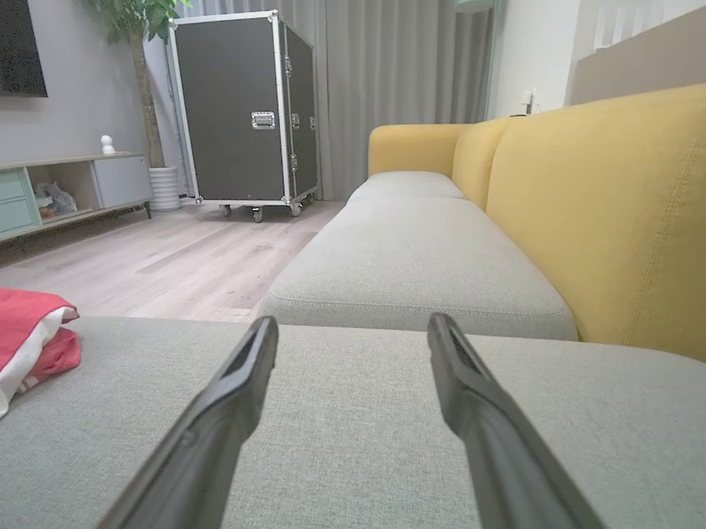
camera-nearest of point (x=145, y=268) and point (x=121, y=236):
Point (x=145, y=268)
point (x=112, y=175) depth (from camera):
252 centimetres
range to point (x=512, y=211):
114 centimetres
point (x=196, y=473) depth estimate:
6 centimetres
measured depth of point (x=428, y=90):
338 centimetres
